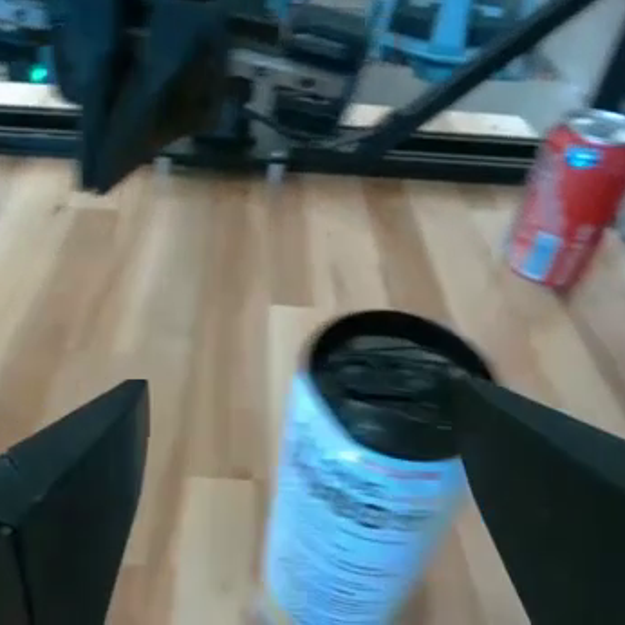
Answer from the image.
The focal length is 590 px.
A gripper closing on the red can at (587, 163) needs an opening of about 6 cm.
The estimate for the length of the red can at (587, 163) is 13 cm.
